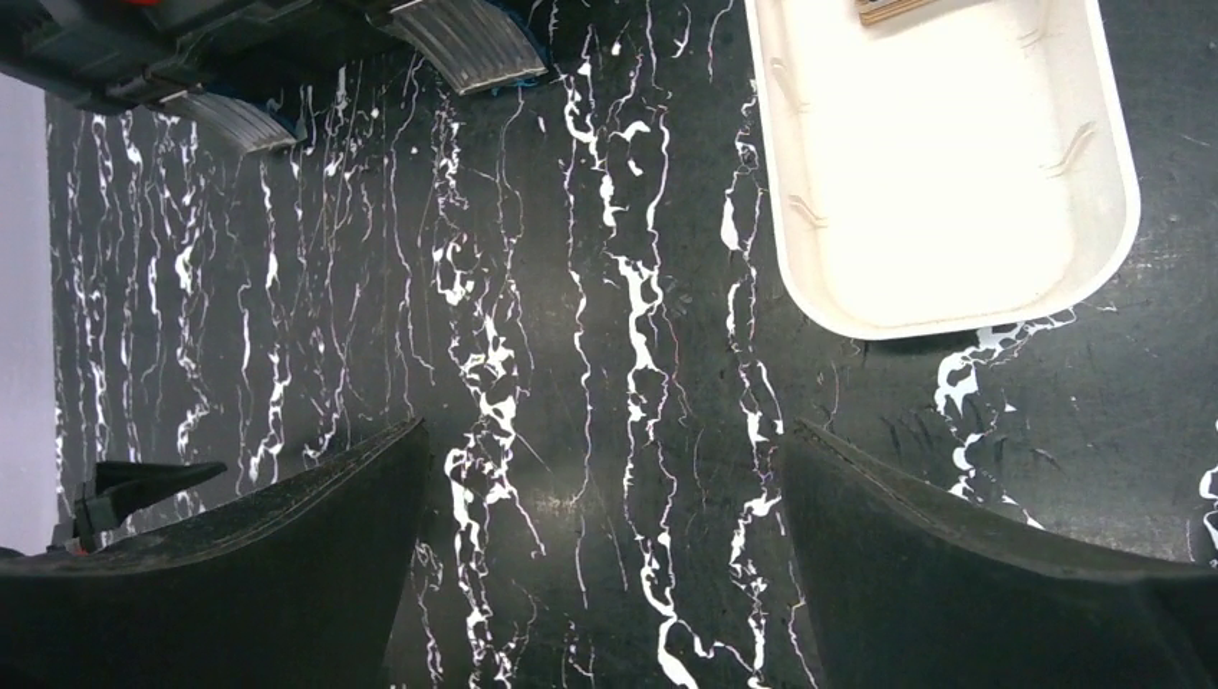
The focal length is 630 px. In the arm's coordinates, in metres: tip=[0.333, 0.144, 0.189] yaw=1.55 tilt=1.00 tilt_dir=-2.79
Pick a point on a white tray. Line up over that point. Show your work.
White tray: at (957, 201)
Spot straight below the gripper: (781, 396)
Offset right in the image ≈ 0.077 m
Offset up in the image ≈ 0.085 m
Image right, in the arm's axes = (cos(yaw), sin(yaw)) = (cos(1.55), sin(1.55)) = (0.021, 1.000)
Image up, in the arm's axes = (-sin(yaw), cos(yaw)) = (-1.000, 0.021)
Move = offset right × image right + offset up × image up = 0.077 × (0.021, 1.000) + 0.085 × (-1.000, 0.021) = (-0.083, 0.079) m
Target = tip + move = (0.333, 0.144) + (-0.083, 0.079) = (0.250, 0.223) m
Distance to move = √((-0.083)² + 0.079²) = 0.115 m
Already lined up (within 0.02 m)? 0.115 ≥ 0.02, so no
